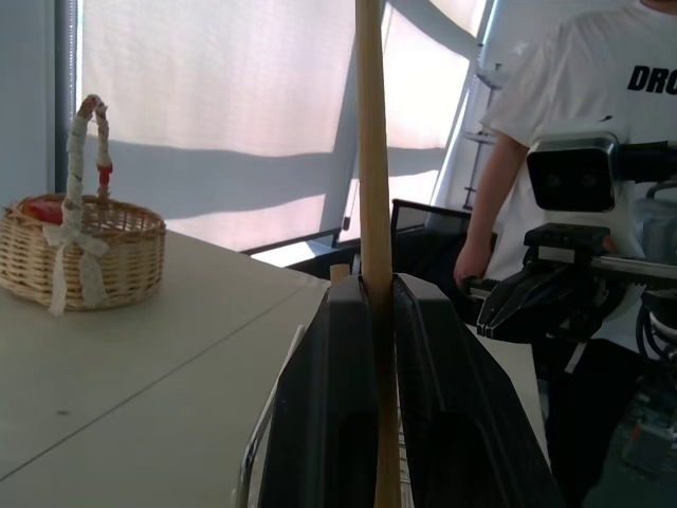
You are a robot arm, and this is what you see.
Pixel [505, 192] nearer to the lens than pixel [368, 352]?

no

Where in the image do you see a person, and how far from the camera (in centimetres)?

[571, 95], 88.5 cm

